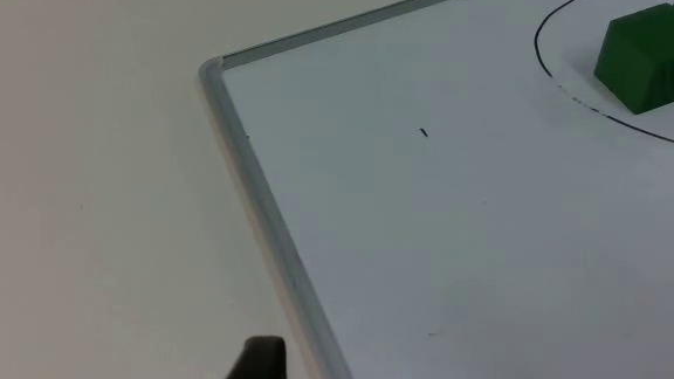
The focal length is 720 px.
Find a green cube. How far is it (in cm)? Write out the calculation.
Pixel: (637, 56)
Edge pixels: (634, 13), (634, 112)
Span in pixels = 112 − 13 = 99 px
True span ≈ 6.9 cm
Depth = focal length × true span ÷ span in pixels = 720 × 6.9 ÷ 99 = 50.2 cm
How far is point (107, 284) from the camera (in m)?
0.465
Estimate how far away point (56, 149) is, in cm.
55.3
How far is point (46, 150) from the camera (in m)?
0.553
